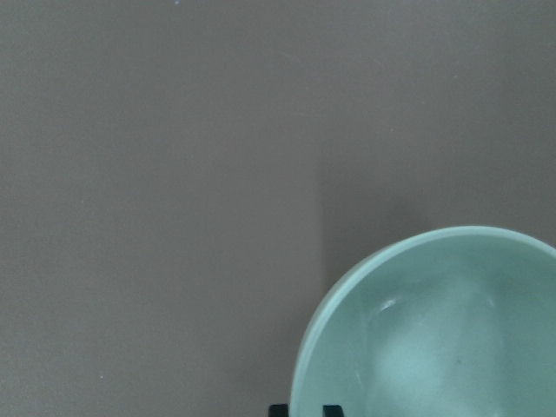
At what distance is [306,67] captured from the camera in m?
0.20

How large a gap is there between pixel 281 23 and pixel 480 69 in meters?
0.10

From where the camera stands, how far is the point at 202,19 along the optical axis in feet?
0.63

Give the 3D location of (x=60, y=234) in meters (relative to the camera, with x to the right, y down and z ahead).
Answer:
(-0.100, 0.011, 0.186)

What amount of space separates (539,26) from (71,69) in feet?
0.78

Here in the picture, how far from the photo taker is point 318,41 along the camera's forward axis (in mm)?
199

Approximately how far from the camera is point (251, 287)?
0.20m

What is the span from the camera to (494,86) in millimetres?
208

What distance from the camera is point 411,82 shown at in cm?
20.4

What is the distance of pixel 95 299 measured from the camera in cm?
18.7

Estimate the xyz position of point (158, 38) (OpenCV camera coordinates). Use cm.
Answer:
(-5.7, -8.1, 19.1)

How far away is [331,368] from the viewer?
19.0 centimetres

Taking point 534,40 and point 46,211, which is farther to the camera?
point 534,40

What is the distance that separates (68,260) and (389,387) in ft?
0.54

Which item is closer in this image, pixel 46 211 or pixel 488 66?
pixel 46 211

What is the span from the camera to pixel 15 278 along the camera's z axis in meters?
0.18

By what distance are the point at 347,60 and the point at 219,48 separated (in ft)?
0.21

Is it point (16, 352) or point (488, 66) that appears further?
point (488, 66)

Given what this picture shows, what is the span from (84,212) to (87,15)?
0.302 ft

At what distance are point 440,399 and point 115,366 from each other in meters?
0.16

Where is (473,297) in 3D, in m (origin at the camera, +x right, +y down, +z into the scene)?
(0.094, 0.042, 0.196)
